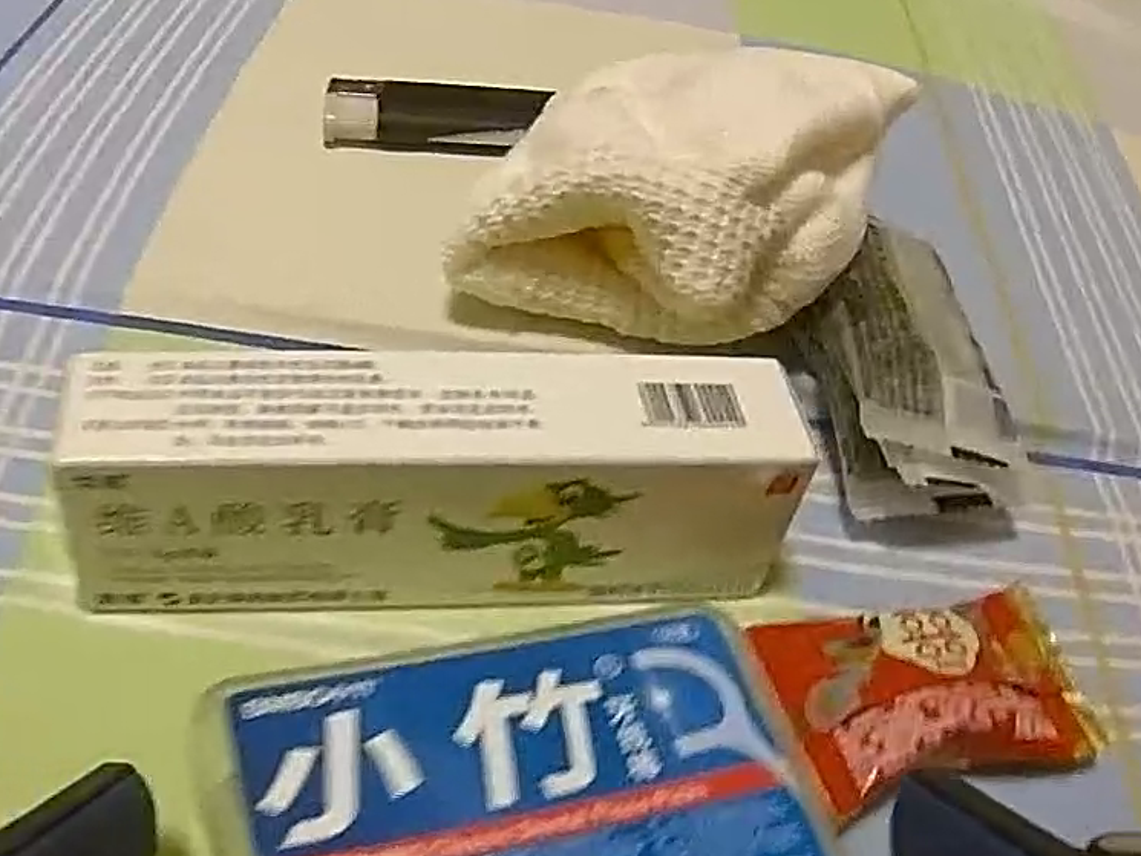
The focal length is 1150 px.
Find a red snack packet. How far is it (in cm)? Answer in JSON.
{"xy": [924, 706], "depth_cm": 18.7}
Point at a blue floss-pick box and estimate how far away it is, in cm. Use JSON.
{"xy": [530, 827], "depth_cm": 14.8}
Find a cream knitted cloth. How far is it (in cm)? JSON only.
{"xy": [694, 213], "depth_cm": 21.7}
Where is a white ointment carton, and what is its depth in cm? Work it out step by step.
Location: (437, 481)
Edges: (54, 482), (809, 479)
Size in the image = sqrt((809 - 54)^2 + (482 - 479)^2) = 755 px
Physical size ≈ 12.7 cm
Distance from the camera = focal length * physical size / size in the image = 1150 * 12.7 / 755 = 19.3 cm
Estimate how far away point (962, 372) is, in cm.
23.4
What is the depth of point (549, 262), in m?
0.24
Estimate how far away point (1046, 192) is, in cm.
33.5
